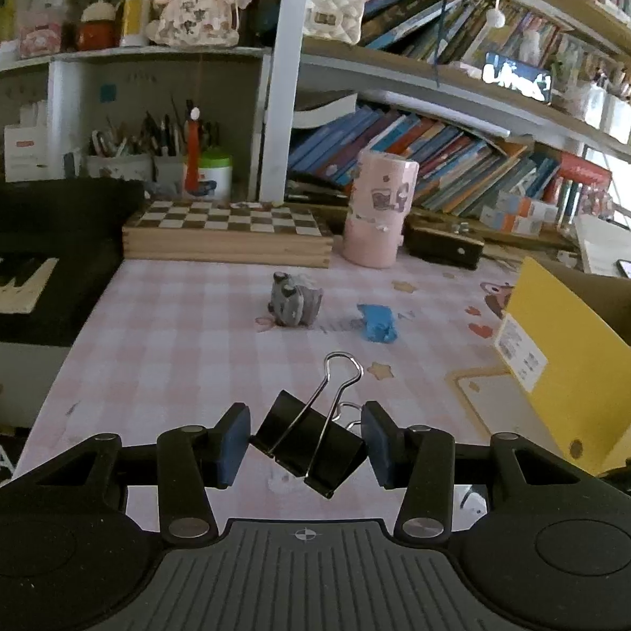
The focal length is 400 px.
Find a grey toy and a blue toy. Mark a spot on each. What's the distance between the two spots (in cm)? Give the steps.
Grey toy: pixel (293, 307), depth ≈ 39.8 cm
Blue toy: pixel (378, 323), depth ≈ 40.5 cm
Gap in the image plane ≈ 8.8 cm
Depth gap = 40.5 − 39.8 = 0.7 cm
Distance = √(gap in the image plane² + depth gap²) = √(8.8² + 0.7²) = 8.8 cm
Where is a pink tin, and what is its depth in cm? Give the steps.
Position in the image: (378, 216)
Edge pixels: (348, 203), (406, 217)
Size in the image = √((406 − 348)² + (217 − 203)²) = 60 px
Physical size ≈ 8.5 cm
Distance from the camera = focal length × physical size ÷ size in the image = 400 × 8.5 ÷ 60 = 56.7 cm
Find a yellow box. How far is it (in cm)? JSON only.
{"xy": [590, 368], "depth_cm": 27.3}
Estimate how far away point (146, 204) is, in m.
0.576
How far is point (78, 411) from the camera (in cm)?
27.0
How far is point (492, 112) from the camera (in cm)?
75.2
